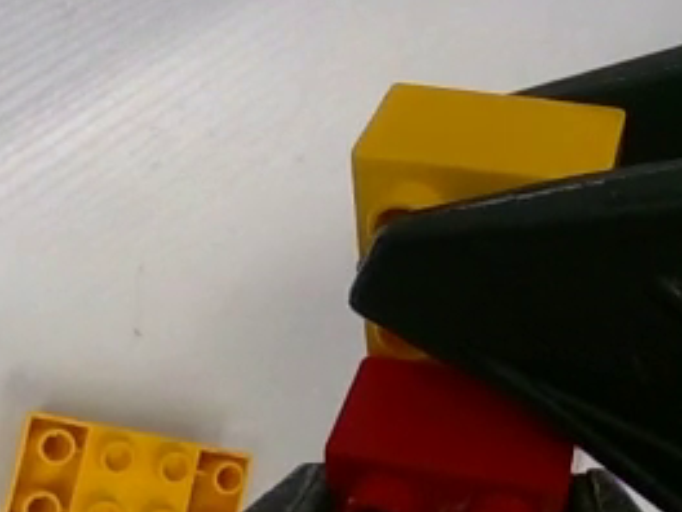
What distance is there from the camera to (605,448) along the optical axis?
116mm

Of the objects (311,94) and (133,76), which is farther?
(311,94)

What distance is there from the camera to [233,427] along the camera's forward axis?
12.13 inches

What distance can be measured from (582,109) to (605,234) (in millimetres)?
27

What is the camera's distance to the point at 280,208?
322 mm

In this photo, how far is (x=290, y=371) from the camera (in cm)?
31.9

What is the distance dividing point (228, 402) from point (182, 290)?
3.6 cm

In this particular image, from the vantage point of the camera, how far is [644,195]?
103 mm

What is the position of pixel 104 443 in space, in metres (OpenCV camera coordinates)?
(-0.061, 0.049, 0.270)

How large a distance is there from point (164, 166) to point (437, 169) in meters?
0.195

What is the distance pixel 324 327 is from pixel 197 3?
0.338 ft

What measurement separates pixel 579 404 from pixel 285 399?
0.207m

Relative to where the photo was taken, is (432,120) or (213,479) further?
(213,479)

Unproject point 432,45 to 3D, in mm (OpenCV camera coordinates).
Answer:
(32, -72, 356)

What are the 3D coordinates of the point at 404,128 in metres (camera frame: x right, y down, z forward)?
(0.008, -0.015, 0.125)

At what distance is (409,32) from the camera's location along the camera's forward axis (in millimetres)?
351

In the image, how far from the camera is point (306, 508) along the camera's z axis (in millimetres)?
124

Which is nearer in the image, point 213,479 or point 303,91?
point 213,479

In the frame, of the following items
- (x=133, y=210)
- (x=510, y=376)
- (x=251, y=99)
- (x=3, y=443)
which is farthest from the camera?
(x=251, y=99)

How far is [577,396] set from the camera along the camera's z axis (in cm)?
11.7

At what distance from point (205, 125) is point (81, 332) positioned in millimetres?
71

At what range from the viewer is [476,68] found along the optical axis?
1.196 feet

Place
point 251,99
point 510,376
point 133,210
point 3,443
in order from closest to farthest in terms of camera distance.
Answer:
point 510,376 → point 3,443 → point 133,210 → point 251,99
